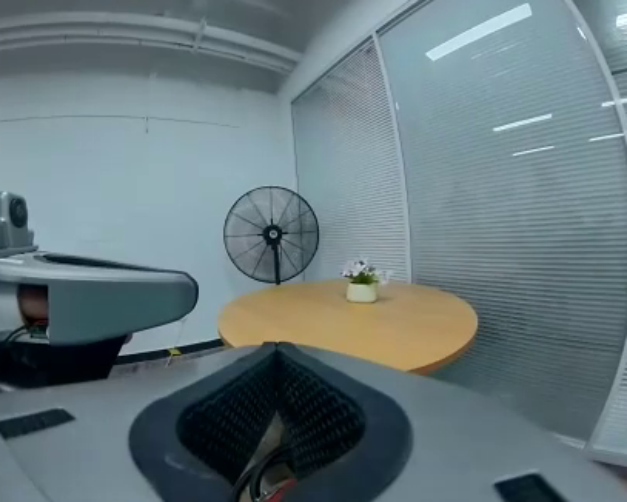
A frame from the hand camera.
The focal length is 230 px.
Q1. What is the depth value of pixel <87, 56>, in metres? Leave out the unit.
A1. 1.058

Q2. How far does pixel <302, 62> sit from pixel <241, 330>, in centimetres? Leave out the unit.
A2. 240.1

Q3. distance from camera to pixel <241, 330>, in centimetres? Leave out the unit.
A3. 70.4

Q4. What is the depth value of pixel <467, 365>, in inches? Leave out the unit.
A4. 42.6

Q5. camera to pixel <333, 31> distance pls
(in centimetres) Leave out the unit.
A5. 149.8

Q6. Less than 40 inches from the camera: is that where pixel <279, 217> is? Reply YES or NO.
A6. NO.

